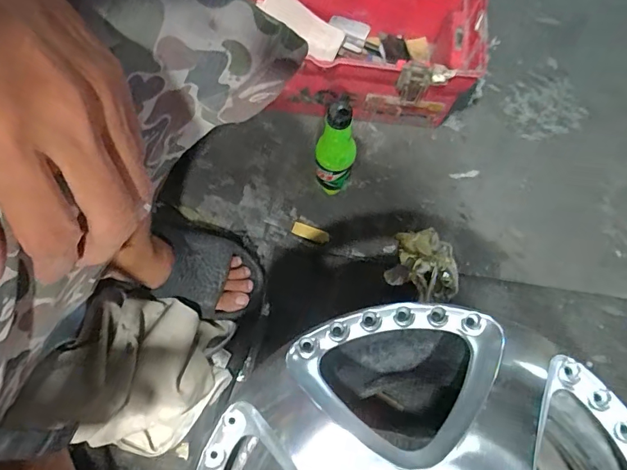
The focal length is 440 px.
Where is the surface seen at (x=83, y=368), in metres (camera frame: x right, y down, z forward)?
(-0.283, 0.165, 0.542)

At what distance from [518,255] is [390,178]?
0.229 meters

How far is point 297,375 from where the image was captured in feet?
1.322

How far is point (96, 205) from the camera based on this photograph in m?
0.179

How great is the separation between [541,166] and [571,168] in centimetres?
4.5

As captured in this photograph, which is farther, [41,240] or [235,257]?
[235,257]

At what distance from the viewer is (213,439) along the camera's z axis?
1.344ft

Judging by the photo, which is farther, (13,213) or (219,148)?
(219,148)

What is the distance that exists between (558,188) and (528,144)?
89mm

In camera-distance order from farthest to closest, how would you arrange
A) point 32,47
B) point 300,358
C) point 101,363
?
point 101,363 > point 300,358 > point 32,47

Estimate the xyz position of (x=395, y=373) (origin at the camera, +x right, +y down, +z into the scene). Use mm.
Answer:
(89, 150, 481)

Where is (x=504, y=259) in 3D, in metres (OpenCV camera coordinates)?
(0.291, 0.037, 0.675)

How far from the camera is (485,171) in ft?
2.334

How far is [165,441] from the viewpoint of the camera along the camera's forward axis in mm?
596

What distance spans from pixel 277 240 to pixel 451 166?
30.5 cm

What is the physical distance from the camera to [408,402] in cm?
60.5

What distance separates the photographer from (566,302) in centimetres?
65.2

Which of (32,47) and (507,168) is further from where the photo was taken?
(507,168)

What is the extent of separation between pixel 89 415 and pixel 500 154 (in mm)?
695

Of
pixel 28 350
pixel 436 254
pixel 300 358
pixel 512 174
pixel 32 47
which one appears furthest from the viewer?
pixel 512 174

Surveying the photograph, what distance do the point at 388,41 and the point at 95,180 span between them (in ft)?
2.335

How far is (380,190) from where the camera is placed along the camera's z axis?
0.708 m

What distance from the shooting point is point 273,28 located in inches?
9.78
